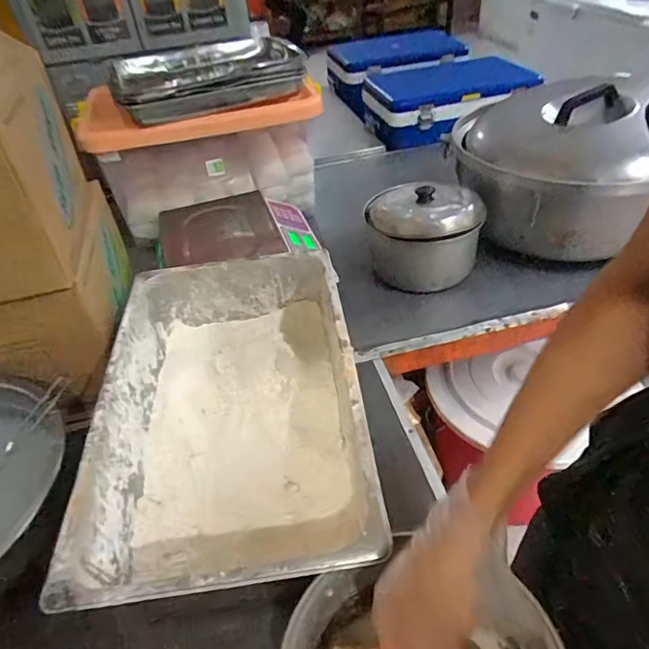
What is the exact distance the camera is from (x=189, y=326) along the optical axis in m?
0.897

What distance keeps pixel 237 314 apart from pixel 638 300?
66.4 cm

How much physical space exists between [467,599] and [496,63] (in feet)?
6.020

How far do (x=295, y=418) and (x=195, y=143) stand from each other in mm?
713

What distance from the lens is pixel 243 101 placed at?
978 mm

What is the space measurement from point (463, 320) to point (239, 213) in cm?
52.0

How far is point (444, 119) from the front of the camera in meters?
1.488

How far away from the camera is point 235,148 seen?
1.158m

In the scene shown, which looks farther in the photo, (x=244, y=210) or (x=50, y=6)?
(x=50, y=6)

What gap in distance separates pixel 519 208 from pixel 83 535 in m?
0.867

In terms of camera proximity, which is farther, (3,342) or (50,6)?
(50,6)

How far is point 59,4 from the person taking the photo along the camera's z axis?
1196 mm

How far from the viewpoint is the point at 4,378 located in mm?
750

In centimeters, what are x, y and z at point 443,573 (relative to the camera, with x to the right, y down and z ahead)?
(9.0, 19.0, 37.2)

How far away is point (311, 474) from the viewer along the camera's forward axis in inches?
26.49

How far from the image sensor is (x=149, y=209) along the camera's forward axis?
43.49 inches

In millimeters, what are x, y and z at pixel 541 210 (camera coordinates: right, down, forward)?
(407, -214, 914)

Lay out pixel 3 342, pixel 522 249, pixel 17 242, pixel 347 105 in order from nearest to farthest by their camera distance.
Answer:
pixel 17 242 < pixel 3 342 < pixel 522 249 < pixel 347 105

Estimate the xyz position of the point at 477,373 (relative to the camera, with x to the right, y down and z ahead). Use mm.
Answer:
(385, 124, 1229)

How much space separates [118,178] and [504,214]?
2.735ft

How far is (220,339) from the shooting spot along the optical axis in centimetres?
85.5

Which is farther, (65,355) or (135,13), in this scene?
(135,13)

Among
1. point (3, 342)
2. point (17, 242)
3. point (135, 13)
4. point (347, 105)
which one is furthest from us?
point (347, 105)
